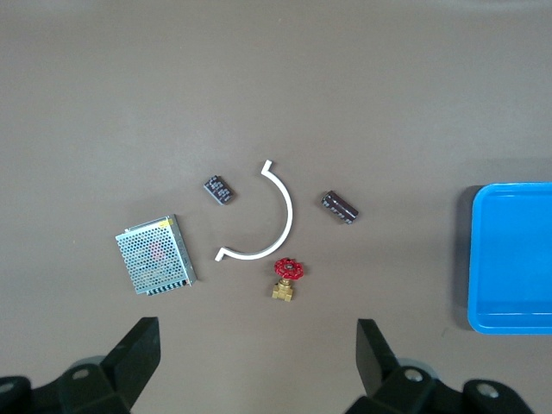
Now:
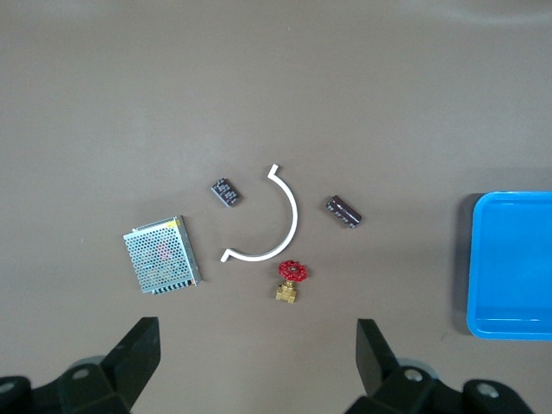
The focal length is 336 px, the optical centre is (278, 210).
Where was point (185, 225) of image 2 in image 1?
[178, 224]
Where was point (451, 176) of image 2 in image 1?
[449, 168]
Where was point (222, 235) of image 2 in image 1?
[217, 233]
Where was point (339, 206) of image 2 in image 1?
[335, 202]
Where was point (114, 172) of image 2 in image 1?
[105, 171]
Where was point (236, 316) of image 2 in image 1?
[233, 316]
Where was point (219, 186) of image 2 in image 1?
[212, 184]
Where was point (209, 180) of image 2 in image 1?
[201, 178]
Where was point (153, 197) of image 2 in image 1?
[146, 196]
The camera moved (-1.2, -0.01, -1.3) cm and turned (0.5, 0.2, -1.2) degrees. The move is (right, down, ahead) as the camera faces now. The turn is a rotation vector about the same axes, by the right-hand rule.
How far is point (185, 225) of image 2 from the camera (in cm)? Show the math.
In image 1: (178, 224)
Lens distortion: small
Without the rotation = (178, 224) rotated by (-0.5, -0.2, 1.2) degrees = (176, 225)
Shift in x = 176 - 185 = -9 px, too small to triangulate
Depth by eye ≈ 62.2 cm
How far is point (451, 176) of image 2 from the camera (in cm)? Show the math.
In image 1: (449, 168)
Lens distortion: small
Without the rotation = (449, 168) rotated by (-0.5, -0.2, 1.2) degrees = (448, 175)
Shift in x = 448 - 451 = -3 px, too small to triangulate
Depth by eye ≈ 59.7 cm
